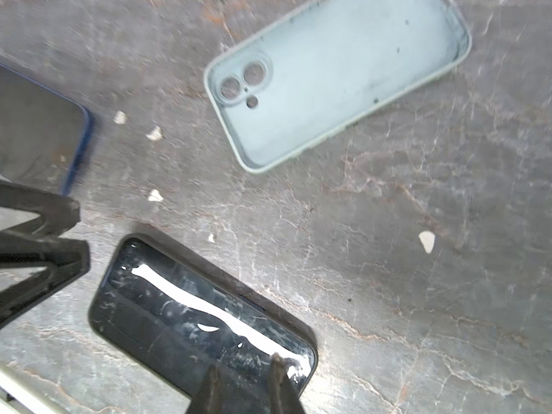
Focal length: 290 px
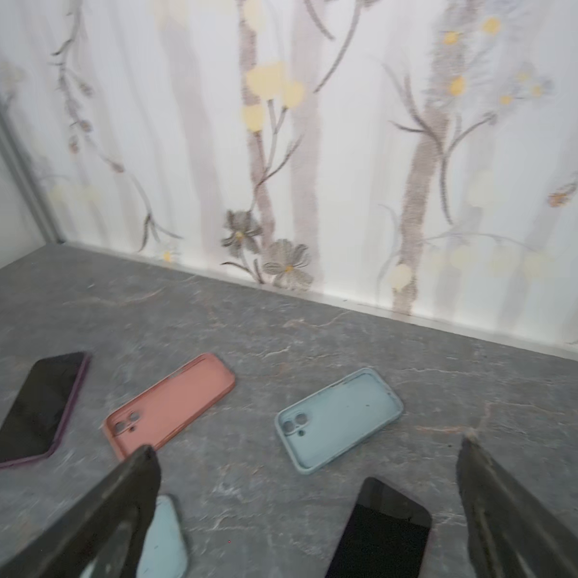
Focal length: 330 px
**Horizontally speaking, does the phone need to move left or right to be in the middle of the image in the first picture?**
right

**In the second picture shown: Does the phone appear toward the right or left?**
left

